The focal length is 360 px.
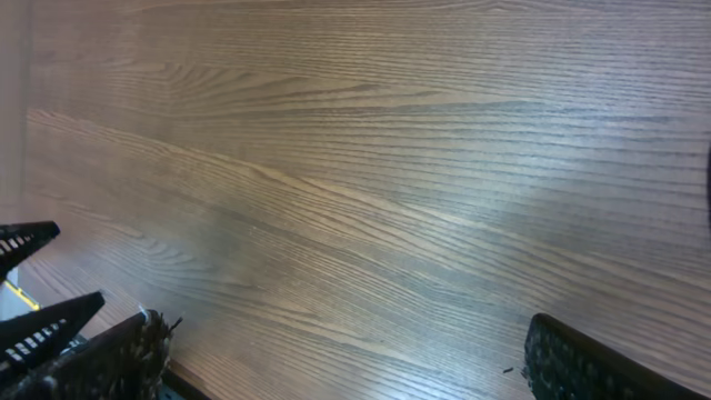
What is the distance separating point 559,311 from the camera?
12.67 inches

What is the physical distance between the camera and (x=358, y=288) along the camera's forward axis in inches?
16.48

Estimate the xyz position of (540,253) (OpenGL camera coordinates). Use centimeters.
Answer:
(17.2, -5.1, -32.7)

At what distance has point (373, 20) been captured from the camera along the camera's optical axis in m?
0.396

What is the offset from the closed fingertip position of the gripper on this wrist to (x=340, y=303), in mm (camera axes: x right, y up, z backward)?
(-14, -92, -336)

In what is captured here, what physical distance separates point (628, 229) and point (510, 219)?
0.091 meters

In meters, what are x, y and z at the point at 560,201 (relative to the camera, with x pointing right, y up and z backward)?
(0.185, -0.003, -0.318)

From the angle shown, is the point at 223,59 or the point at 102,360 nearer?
the point at 102,360

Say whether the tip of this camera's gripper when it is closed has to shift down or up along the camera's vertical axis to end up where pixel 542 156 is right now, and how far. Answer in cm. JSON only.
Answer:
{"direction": "up", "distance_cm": 7.3}

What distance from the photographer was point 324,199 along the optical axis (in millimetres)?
435

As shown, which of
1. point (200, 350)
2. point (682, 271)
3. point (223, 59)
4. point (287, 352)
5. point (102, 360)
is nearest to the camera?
point (102, 360)

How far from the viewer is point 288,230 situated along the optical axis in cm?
46.3

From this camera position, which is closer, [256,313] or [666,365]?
[666,365]

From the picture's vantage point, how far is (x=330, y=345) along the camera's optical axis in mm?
440

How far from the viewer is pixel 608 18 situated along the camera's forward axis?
297 millimetres

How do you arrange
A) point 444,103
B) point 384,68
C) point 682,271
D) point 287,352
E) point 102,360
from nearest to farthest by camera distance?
1. point 102,360
2. point 682,271
3. point 444,103
4. point 384,68
5. point 287,352

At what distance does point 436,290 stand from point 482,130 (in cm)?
16.8

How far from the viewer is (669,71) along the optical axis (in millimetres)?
280

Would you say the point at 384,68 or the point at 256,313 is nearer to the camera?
the point at 384,68

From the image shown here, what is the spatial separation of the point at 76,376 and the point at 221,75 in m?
0.510

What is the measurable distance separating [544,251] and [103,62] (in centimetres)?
76.3

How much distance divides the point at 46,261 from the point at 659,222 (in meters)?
1.049

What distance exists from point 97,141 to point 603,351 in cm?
80.7

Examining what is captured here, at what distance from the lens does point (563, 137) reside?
1.034ft

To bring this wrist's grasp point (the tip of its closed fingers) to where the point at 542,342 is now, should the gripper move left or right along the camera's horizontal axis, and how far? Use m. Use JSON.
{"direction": "right", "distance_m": 0.047}

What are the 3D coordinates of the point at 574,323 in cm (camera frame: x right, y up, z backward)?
(19.7, -11.1, -31.6)

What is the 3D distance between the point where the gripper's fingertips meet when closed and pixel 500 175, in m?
0.289
